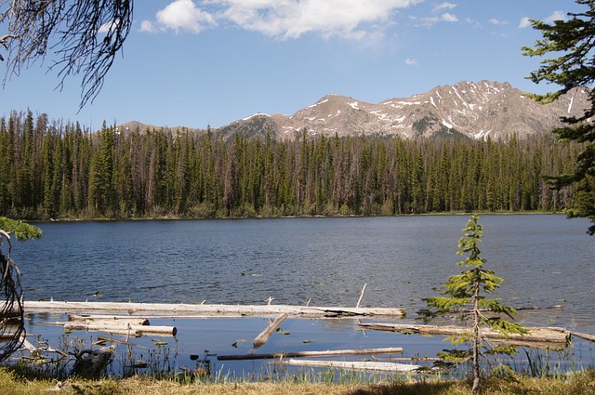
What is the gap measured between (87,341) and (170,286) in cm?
1301

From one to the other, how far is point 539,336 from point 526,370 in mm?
3414

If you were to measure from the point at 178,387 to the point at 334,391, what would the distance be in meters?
2.61

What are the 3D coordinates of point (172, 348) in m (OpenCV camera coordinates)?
(-3.56, 4.29, 14.76)

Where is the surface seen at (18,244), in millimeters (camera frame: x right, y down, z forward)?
(-28779, 4884, 53375)

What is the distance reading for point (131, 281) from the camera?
2997 cm

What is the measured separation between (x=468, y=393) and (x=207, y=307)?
486 inches

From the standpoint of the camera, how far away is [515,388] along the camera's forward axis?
788 centimetres

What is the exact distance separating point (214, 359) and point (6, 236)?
27.6ft

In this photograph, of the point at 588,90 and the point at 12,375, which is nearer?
the point at 12,375

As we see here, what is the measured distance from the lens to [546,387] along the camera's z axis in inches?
319

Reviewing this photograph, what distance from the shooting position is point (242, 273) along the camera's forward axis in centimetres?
3250

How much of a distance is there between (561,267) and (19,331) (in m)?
34.5

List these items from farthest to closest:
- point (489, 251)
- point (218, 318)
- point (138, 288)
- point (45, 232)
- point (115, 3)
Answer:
point (45, 232) → point (489, 251) → point (138, 288) → point (218, 318) → point (115, 3)

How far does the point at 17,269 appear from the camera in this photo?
6.80 m

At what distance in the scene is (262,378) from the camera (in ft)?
35.8

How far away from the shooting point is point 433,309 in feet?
66.3

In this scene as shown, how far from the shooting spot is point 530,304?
22344 millimetres

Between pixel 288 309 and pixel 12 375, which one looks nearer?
pixel 12 375

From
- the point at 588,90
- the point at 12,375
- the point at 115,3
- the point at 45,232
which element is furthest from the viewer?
the point at 45,232

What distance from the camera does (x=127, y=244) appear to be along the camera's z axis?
55406 millimetres

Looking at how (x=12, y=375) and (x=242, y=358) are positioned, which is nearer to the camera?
(x=12, y=375)

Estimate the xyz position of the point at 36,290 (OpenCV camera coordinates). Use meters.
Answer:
(-13.26, 4.73, 26.34)
